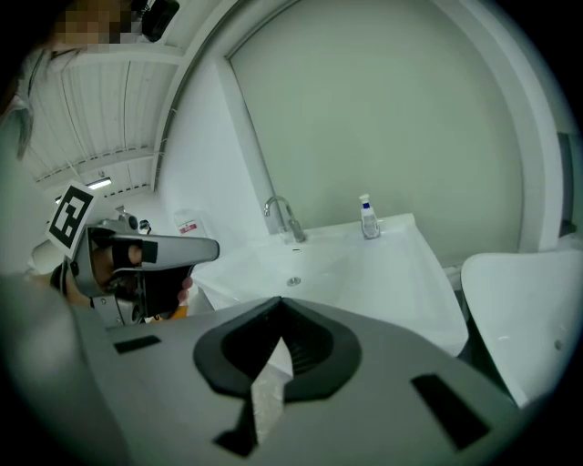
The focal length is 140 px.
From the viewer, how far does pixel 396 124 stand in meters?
0.406

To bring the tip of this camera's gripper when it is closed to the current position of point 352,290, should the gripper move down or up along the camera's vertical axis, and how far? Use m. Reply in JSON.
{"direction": "down", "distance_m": 0.070}

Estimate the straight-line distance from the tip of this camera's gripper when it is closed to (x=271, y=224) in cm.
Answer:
78.9

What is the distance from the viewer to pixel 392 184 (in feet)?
1.707

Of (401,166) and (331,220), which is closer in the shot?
(401,166)

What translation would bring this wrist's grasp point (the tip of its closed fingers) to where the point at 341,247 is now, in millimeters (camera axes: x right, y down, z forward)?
(204, 1, 377)

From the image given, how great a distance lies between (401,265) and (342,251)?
0.204 m

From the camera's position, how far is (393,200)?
1.773 ft

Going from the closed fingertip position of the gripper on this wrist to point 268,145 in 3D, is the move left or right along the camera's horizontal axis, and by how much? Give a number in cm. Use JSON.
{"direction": "left", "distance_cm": 11.8}

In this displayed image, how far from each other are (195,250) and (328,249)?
45.9 centimetres

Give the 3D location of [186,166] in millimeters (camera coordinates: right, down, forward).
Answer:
(-1121, -738, 1233)

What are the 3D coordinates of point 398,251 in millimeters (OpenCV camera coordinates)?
(299, 52, 309)

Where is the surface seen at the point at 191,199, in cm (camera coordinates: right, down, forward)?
(-110.7, -38.0, 138.1)

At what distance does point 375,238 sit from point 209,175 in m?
1.253

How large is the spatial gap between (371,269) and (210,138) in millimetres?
1283

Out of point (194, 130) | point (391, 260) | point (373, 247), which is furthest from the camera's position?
point (194, 130)

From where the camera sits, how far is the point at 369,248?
39.7cm

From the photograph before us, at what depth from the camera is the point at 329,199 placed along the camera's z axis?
2.376 feet

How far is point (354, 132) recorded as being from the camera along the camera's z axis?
0.523 meters

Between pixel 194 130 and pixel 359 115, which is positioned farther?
pixel 194 130

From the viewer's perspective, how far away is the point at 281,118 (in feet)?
2.246

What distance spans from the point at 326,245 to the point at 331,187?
33.9 centimetres

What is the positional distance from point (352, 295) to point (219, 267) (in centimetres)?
59.9

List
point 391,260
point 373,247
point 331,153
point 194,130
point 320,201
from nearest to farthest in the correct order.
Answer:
point 391,260 → point 373,247 → point 331,153 → point 320,201 → point 194,130

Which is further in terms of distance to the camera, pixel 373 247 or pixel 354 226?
pixel 354 226

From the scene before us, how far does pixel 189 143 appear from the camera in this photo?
1063mm

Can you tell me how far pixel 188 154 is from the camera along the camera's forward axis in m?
1.139
